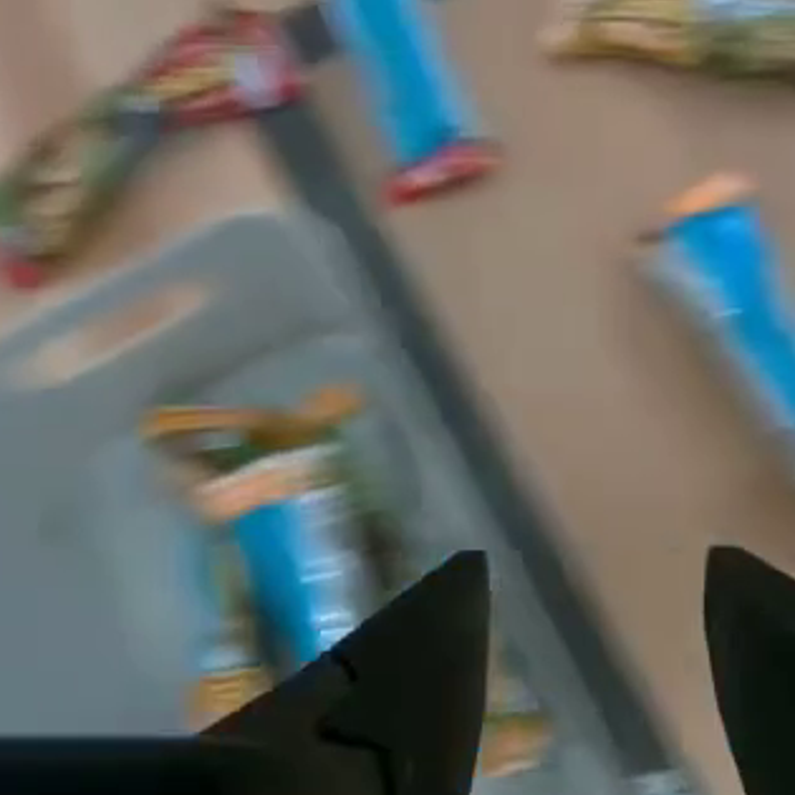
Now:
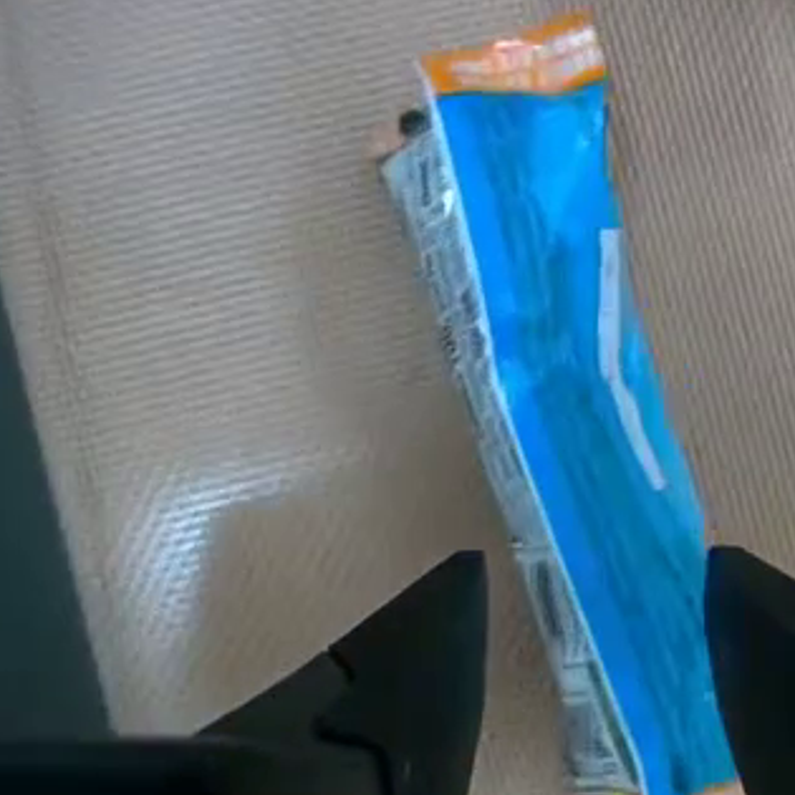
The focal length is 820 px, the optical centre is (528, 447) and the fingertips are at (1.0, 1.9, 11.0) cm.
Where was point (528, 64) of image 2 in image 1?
[704, 196]
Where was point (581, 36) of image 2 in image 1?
[725, 177]
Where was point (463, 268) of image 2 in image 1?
[704, 300]
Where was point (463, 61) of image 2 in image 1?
[669, 201]
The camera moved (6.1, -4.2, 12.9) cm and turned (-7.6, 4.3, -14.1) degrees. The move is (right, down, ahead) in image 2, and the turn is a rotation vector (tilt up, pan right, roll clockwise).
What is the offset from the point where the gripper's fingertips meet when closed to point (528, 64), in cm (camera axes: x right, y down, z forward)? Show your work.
Same point in image 1: (704, 196)
Lens distortion: small
Without the rotation = (704, 196) rotated by (7.6, -4.3, 14.1) degrees = (719, 123)
Parallax in x = 719 − 528 = 191 px
Pixels from centre = 719 − 528 = 191 px
Depth = (focal length × move right − pixels from centre × move ahead) / parallax = (820 × 6.1 − 191 × 12.9) / 191 = (5002 − 2463.9) / 191 = 2538.1 / 191 = 13.3 cm
Right of the camera = (x − centre x) × depth / focal length = (528 − 528) × 13.3 / 820 = 0.0 cm
Down from the camera = (y − centre y) × depth / focal length = (64 − 447) × 13.3 / 820 = -6.2 cm
From the fingertips = (right, down, depth) − fingertips = (0.0, -6.2, 13.3) − (1.0, 1.9, 11.0) = (-1.0, -8.1, 2.3) cm
Between the fingers? no
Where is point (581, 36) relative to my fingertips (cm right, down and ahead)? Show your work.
Same point in image 1: (725, 177)
Lens distortion: small
Without the rotation = (725, 177) rotated by (7.6, -4.3, 14.1) degrees = (744, 109)
Parallax in x = 744 − 581 = 163 px
Pixels from centre = 744 − 528 = 216 px
Depth = (focal length × move right − pixels from centre × move ahead) / parallax = (820 × 6.1 − 216 × 12.9) / 163 = (5002 − 2786.4) / 163 = 2215.6 / 163 = 13.6 cm
Right of the camera = (x − centre x) × depth / focal length = (581 − 528) × 13.6 / 820 = 0.9 cm
Down from the camera = (y − centre y) × depth / focal length = (36 − 447) × 13.6 / 820 = -6.8 cm
From the fingertips = (right, down, depth) − fingertips = (0.9, -6.8, 13.6) − (1.0, 1.9, 11.0) = (-0.1, -8.7, 2.6) cm
Between the fingers? no
